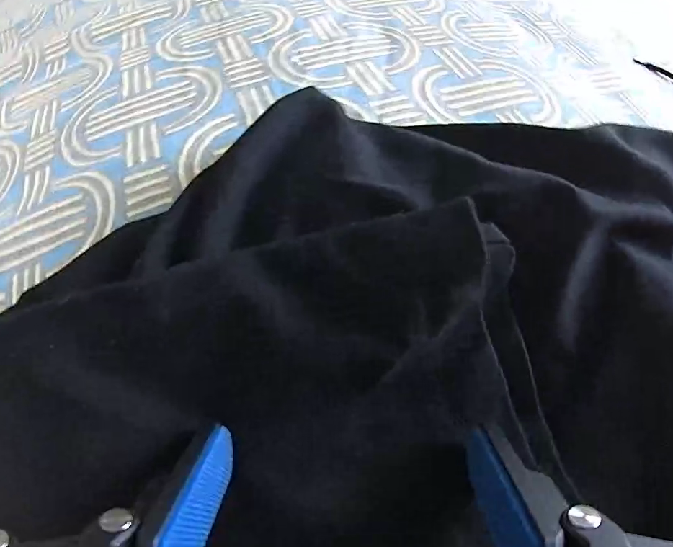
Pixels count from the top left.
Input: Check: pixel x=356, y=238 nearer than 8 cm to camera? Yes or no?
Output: No
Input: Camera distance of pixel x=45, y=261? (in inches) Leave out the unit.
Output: 5.7
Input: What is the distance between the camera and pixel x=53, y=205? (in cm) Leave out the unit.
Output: 16.0
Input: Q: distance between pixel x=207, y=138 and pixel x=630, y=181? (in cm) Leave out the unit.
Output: 18.1
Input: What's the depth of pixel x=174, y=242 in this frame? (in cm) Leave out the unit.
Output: 14.0
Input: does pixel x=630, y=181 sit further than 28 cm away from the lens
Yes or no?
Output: No
